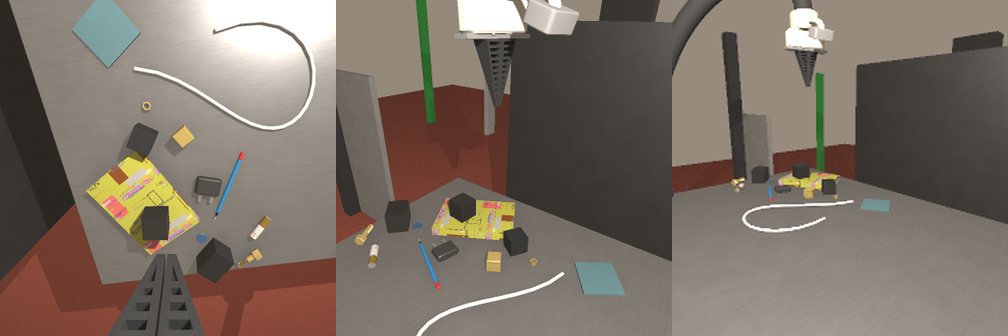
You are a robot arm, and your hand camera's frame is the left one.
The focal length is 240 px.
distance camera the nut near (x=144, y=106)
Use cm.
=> 39.5 cm
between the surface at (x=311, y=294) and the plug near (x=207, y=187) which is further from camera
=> The surface at (x=311, y=294)
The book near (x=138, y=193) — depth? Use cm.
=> 43.2 cm
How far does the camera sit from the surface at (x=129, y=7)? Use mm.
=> 356 mm
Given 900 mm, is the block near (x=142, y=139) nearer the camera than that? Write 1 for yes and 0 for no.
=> 1
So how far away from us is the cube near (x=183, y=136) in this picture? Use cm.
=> 38.5 cm
